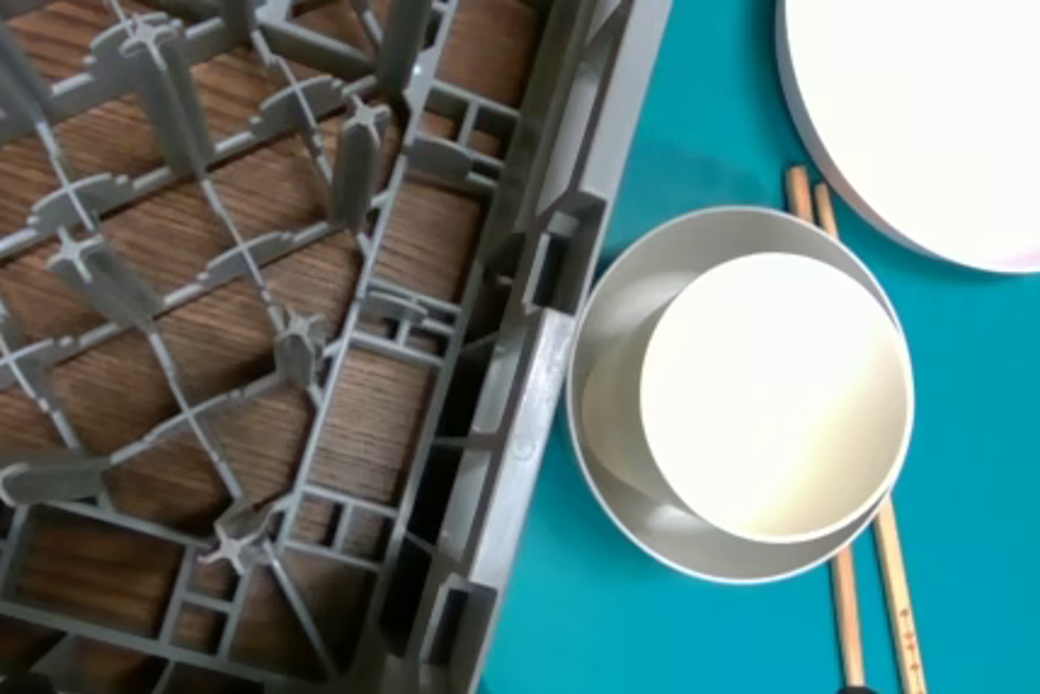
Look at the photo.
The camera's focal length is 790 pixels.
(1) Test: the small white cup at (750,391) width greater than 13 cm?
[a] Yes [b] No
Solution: [b]
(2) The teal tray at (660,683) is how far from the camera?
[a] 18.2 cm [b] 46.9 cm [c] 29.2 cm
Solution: [c]
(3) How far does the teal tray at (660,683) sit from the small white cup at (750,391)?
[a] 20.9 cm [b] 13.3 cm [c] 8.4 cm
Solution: [b]
